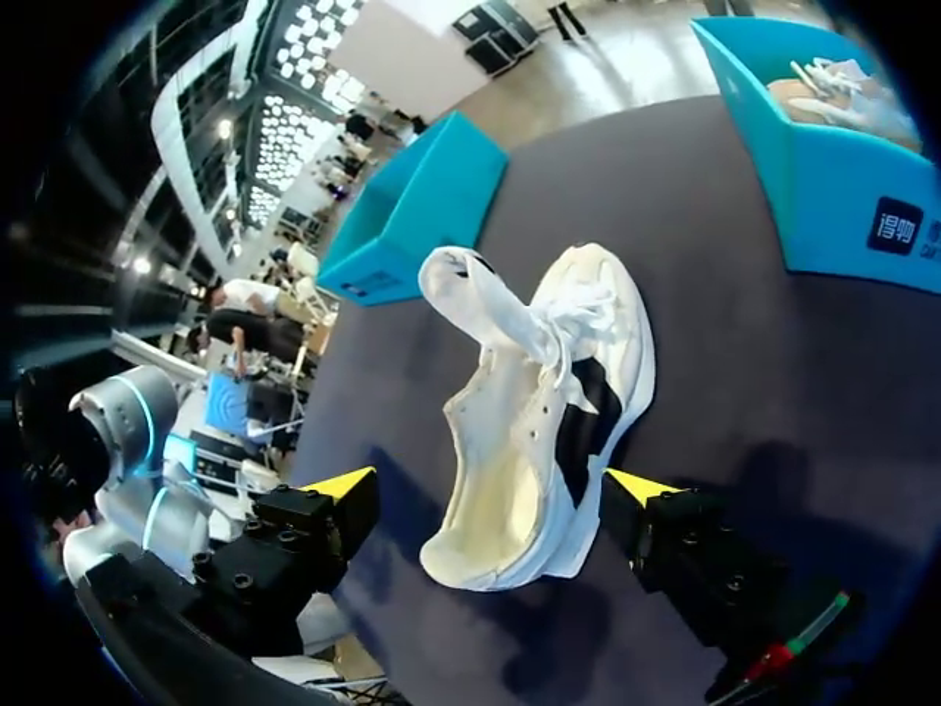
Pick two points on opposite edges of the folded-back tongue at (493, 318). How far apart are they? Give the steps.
True span: about 8.4 cm
Endpoints: (430, 255), (532, 358)
Span in the image = sqrt((532 - 430)^2 + (358 - 255)^2) = 145 px
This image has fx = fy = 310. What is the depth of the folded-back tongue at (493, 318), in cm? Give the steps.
Distance = focal length * true span / span in the image = 310 * 8.4 / 145 = 18.0 cm
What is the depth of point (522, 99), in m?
2.54
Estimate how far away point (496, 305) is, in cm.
14.7
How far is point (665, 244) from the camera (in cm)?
24.8
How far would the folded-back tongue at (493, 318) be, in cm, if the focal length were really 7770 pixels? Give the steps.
Distance = focal length * true span / span in the image = 7770 * 8.4 / 145 = 450.1 cm
